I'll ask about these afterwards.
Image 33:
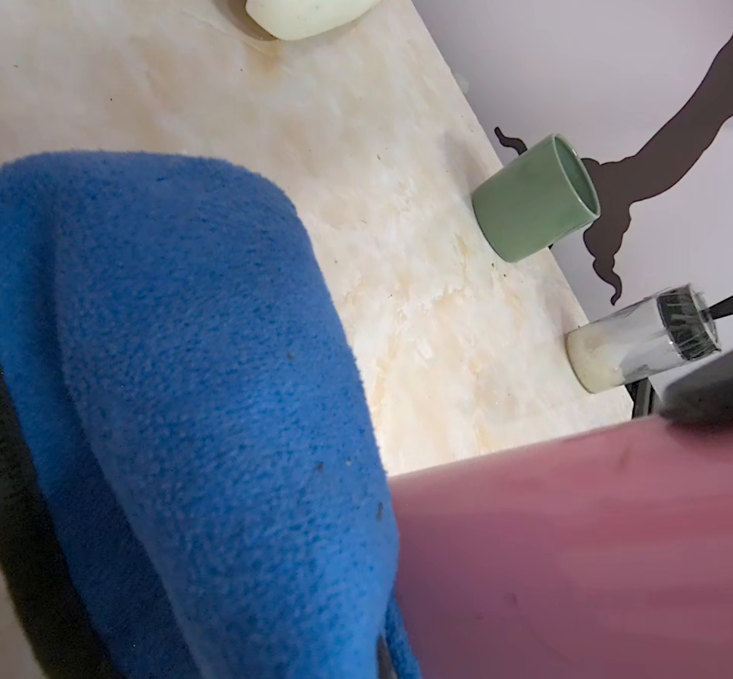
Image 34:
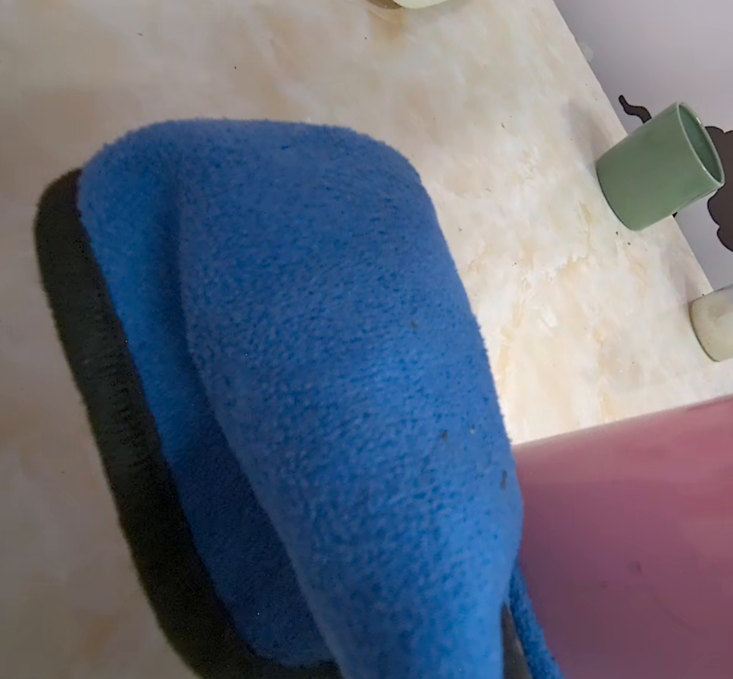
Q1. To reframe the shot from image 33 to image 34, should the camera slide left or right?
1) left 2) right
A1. 1

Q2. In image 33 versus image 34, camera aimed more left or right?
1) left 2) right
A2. 2

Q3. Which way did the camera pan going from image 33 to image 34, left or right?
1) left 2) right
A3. 1

